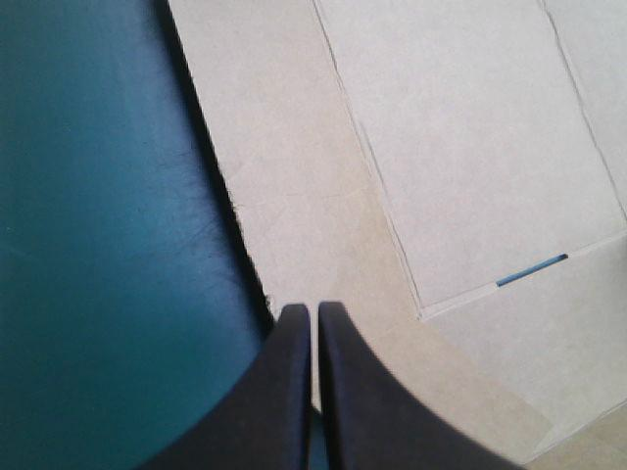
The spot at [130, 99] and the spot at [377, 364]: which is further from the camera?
I think the spot at [130, 99].

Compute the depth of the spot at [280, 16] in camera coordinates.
Close to 0.312 meters.

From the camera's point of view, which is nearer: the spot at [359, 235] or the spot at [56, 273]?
The spot at [56, 273] sits closer.

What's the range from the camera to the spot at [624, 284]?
Its depth is about 0.349 meters.

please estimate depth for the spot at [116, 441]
Somewhere near 0.248 meters.

